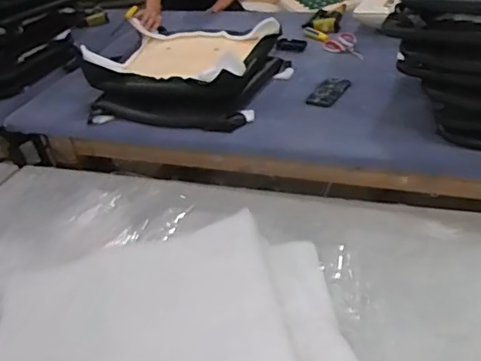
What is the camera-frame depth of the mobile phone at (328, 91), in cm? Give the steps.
Opposite edges: (305, 103), (351, 83)
Physical size across the line of sight ≈ 14.8 cm
Size in the image = √((351 - 305)² + (103 - 83)²) = 50 px
Focal length ≈ 560 px
Distance from the camera = focal length × physical size / size in the image = 560 × 14.8 / 50 = 165.8 cm
